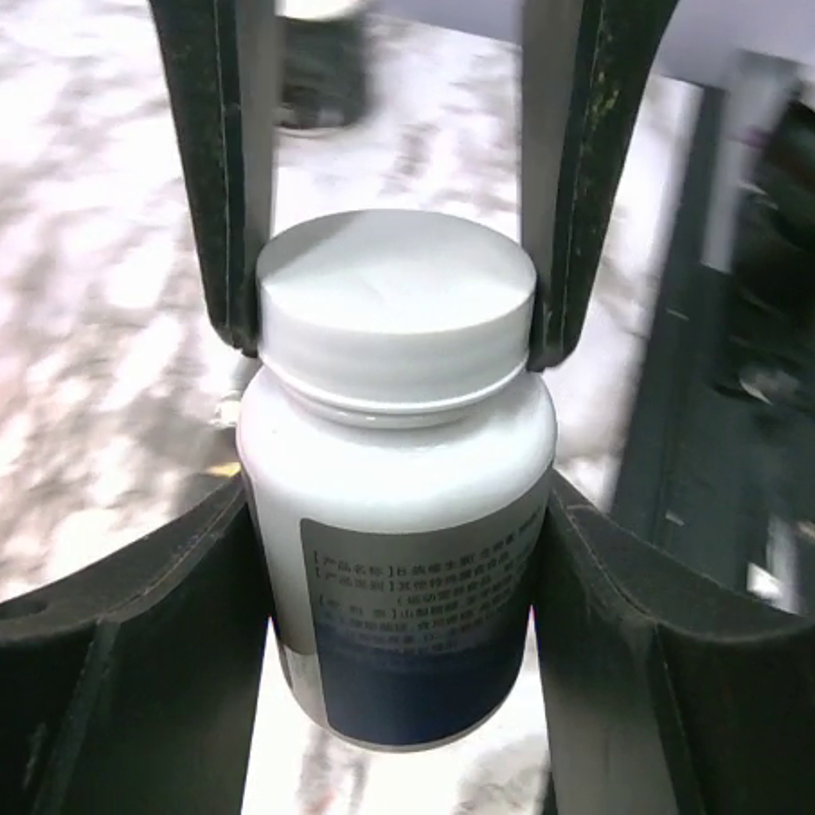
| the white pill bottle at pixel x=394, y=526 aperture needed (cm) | 4.4 |
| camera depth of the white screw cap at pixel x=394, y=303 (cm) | 8.4 |
